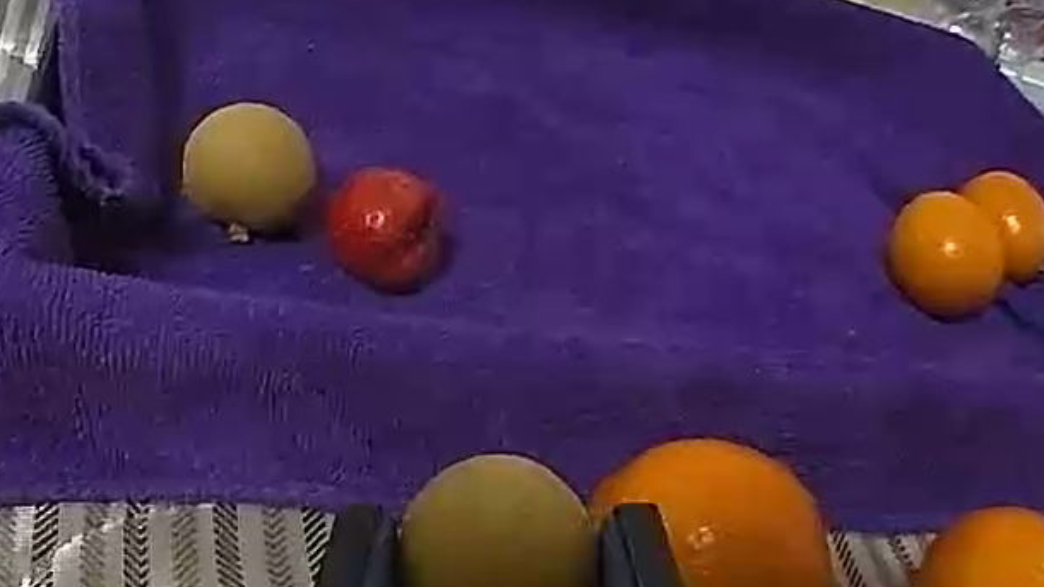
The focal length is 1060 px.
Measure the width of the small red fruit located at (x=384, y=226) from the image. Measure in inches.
I'd say 1 in.
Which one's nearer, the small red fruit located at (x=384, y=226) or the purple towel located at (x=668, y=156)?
The small red fruit.
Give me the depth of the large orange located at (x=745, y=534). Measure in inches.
6 in from the camera.
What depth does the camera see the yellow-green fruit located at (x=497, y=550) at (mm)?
About 111 mm from the camera.
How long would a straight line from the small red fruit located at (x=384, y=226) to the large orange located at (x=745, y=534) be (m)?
About 0.10 m.
